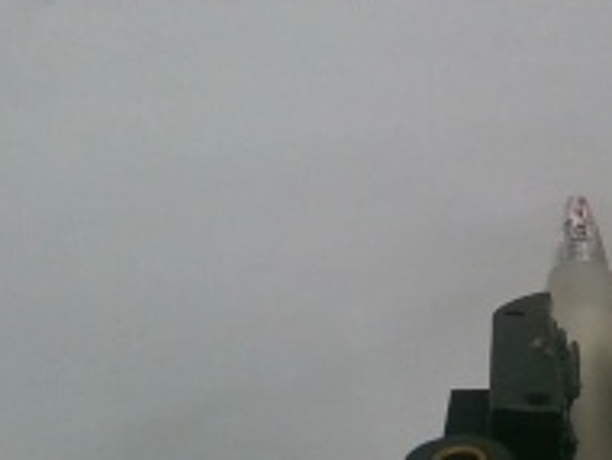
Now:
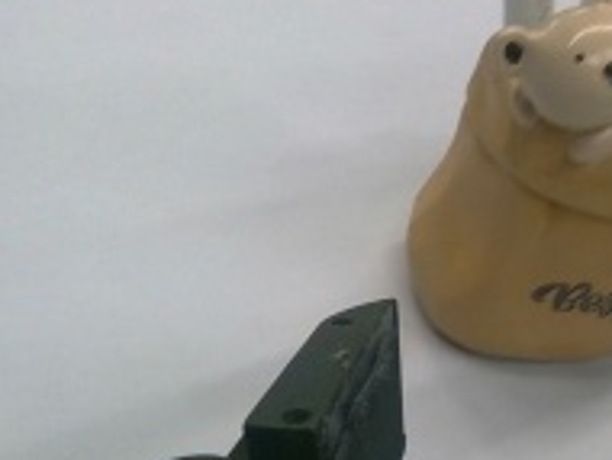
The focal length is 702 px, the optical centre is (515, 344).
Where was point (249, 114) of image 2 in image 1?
[428, 181]
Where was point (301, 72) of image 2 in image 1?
[472, 128]
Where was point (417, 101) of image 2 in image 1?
[592, 160]
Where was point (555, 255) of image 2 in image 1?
out of view
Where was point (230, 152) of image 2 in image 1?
[415, 230]
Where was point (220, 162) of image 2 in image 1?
[406, 242]
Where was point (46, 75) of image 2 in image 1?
[223, 140]
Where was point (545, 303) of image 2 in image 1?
out of view
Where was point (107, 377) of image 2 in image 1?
out of view
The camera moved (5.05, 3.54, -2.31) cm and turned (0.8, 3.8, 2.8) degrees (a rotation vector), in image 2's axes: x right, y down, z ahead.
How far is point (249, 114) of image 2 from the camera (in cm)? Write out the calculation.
Same point in image 1: (428, 181)
Lens distortion: small
Without the rotation = (428, 181) rotated by (-0.8, -3.8, -2.8) degrees = (373, 195)
Parallax in x = 373 - 249 = 124 px
Pixels from centre = 373 - 515 = -142 px
Depth = (focal length * move right - pixels from centre * move ahead) / parallax = (702 * 5.05 - (-142) * (-2.31)) / 124 = (3545.1 - 328.02) / 124 = 3217.08 / 124 = 25.9 cm
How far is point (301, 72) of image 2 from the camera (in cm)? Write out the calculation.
Same point in image 1: (472, 128)
Lens distortion: small
Without the rotation = (472, 128) rotated by (-0.8, -3.8, -2.8) degrees = (415, 141)
Parallax in x = 415 - 301 = 114 px
Pixels from centre = 415 - 515 = -100 px
Depth = (focal length * move right - pixels from centre * move ahead) / parallax = (702 * 5.05 - (-100) * (-2.31)) / 114 = (3545.1 - 231) / 114 = 3314.1 / 114 = 29.1 cm
